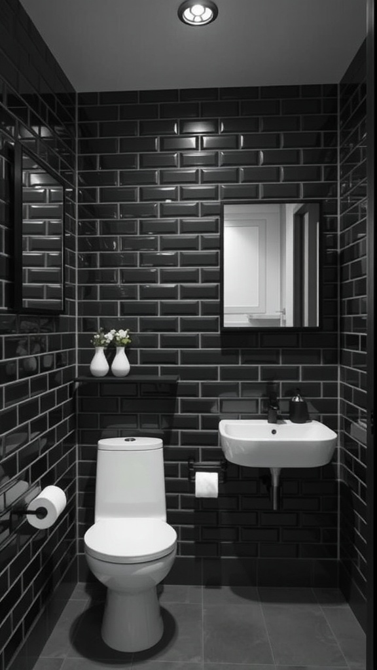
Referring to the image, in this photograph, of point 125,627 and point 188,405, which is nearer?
point 125,627

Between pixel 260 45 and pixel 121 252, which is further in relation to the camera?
pixel 121 252

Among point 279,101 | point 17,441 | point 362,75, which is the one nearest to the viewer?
point 17,441

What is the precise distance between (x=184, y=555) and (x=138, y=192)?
2031 millimetres

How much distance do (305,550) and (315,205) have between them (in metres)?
1.90

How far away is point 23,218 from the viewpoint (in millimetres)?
1900

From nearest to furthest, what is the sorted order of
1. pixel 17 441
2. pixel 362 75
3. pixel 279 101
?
pixel 17 441, pixel 362 75, pixel 279 101

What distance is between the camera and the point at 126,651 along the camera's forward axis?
82.7 inches

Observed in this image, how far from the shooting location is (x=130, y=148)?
2.70 m

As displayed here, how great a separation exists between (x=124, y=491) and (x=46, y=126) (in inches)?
70.8

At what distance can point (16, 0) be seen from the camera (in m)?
1.91

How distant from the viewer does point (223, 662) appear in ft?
6.72

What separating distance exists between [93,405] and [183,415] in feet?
1.68

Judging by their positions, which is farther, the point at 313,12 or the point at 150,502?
the point at 150,502

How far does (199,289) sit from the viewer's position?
268 centimetres

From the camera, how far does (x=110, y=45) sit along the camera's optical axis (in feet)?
7.41

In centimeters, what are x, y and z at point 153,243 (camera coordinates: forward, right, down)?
(269, -20, -51)

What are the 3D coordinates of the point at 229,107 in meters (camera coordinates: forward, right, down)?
(2.66, 0.23, -1.25)

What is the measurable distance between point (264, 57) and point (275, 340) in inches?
56.3

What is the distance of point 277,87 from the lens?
8.70 ft

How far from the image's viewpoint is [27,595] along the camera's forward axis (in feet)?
6.41

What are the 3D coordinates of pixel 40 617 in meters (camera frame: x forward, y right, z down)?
(2.09, -0.64, 1.23)

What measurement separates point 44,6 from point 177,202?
107cm
